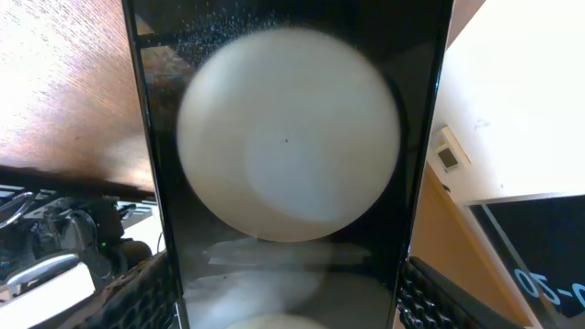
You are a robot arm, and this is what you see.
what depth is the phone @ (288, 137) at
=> 0.075 metres.
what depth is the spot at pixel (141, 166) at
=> 0.497 metres.
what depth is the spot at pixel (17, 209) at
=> 0.378 metres.
